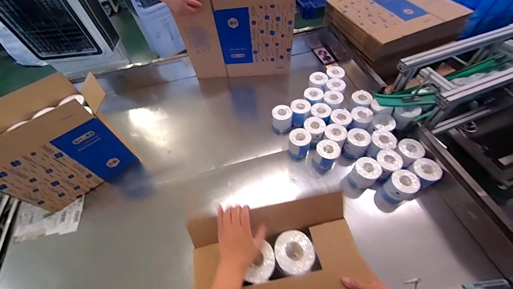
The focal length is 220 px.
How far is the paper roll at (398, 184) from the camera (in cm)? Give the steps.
Endpoints: (386, 200), (413, 173)
Real span ≈ 15.8 cm
Span in the image = √((413 − 386)² + (200 − 173)²) = 38 px
Distance = focal length × real span ÷ span in the image = 220 × 15.8 ÷ 38 = 91.5 cm
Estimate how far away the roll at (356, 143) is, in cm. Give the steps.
Endpoints: (361, 128), (352, 159)
Real span ≈ 14.7 cm
Span in the image = √((361 − 352)² + (159 − 128)²) = 32 px
Distance = focal length × real span ÷ span in the image = 220 × 14.7 ÷ 32 = 101.1 cm
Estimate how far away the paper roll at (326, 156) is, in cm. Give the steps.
Endpoints: (334, 141), (315, 169)
Real span ≈ 15.1 cm
Span in the image = √((334 − 315)² + (169 − 141)²) = 34 px
Distance = focal length × real span ÷ span in the image = 220 × 15.1 ÷ 34 = 97.7 cm
